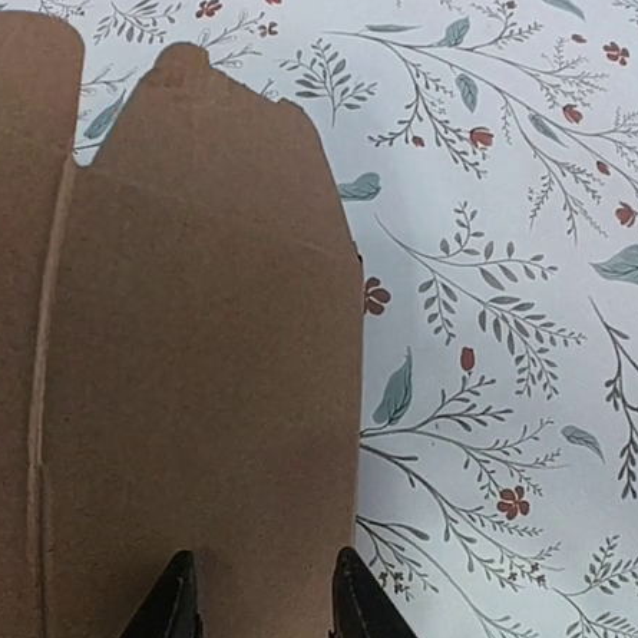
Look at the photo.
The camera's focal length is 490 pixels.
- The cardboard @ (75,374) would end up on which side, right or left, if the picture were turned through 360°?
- left
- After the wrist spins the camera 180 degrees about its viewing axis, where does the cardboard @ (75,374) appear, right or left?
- right
